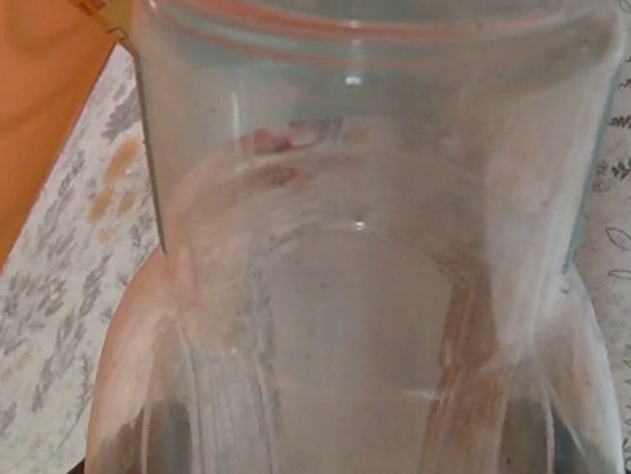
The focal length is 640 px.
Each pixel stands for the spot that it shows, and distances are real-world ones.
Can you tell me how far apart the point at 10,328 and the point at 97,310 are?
11.2cm

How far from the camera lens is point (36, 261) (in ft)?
1.649

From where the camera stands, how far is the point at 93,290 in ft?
1.385

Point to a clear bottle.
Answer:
(367, 313)

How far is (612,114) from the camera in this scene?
23.5 centimetres

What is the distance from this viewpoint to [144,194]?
444 mm

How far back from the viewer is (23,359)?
439 millimetres

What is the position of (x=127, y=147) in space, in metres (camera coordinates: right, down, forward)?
(-0.146, -0.070, 0.498)

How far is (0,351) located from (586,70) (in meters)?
0.426

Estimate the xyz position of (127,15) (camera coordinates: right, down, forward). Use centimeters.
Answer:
(-8.1, -9.6, 27.4)

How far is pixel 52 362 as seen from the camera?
0.411 m

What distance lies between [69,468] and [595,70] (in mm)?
248

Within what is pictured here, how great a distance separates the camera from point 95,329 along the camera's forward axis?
0.398m

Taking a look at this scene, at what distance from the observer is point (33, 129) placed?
62.2 centimetres
